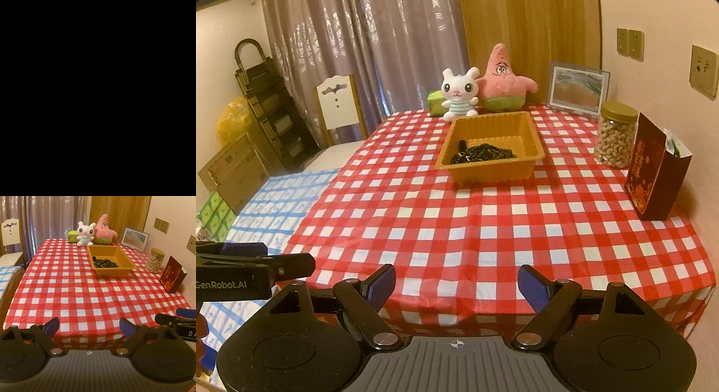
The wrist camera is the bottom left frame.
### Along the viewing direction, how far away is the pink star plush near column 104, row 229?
71.8 cm.

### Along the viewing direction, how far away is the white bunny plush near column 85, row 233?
66.5 cm.

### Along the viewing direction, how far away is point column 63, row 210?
121.8 cm.

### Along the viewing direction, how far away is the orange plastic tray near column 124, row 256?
58.0 cm.

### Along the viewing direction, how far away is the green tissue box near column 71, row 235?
70.6 cm.

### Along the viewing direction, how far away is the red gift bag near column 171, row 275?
46.4 cm.

